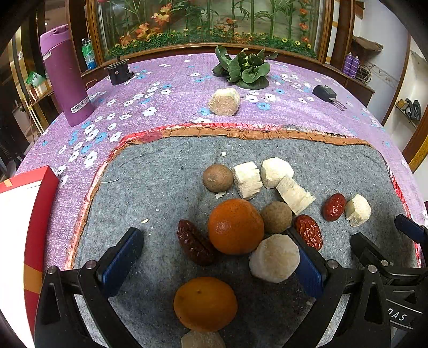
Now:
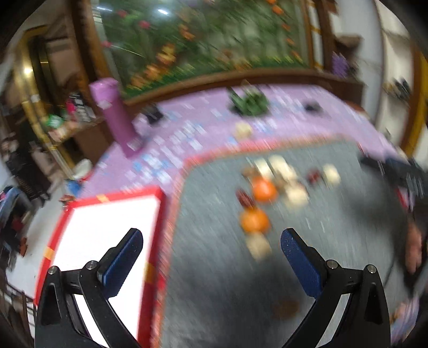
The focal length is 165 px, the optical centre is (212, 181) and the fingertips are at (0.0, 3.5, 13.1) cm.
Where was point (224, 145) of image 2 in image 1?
[189, 117]
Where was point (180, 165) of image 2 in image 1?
[117, 139]
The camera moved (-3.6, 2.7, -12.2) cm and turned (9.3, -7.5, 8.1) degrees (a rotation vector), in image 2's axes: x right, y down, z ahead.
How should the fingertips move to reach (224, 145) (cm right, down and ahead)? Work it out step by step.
Match in image 1: (189, 117)
Lens distortion: too large to triangulate
Depth: about 32.9 cm
Right of the camera = (x - centre x) * depth / focal length = (224 - 212) * 32.9 / 165 = 2.4 cm
Down from the camera = (y - centre y) * depth / focal length = (145 - 181) * 32.9 / 165 = -7.2 cm
Offset = (right, down, depth) - fingertips = (2.4, -7.2, 32.9) - (0.0, 3.5, 13.1) = (2.4, -10.7, 19.8) cm
Would the fingertips close on that exact spot? no
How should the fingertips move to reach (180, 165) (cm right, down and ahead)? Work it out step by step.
Match in image 1: (117, 139)
Lens distortion: too large to triangulate
Depth: about 32.0 cm
Right of the camera = (x - centre x) * depth / focal length = (180 - 212) * 32.0 / 165 = -6.2 cm
Down from the camera = (y - centre y) * depth / focal length = (165 - 181) * 32.0 / 165 = -3.1 cm
Offset = (right, down, depth) - fingertips = (-6.2, -3.1, 32.0) - (0.0, 3.5, 13.1) = (-6.2, -6.6, 18.9) cm
Would the fingertips close on that exact spot? no
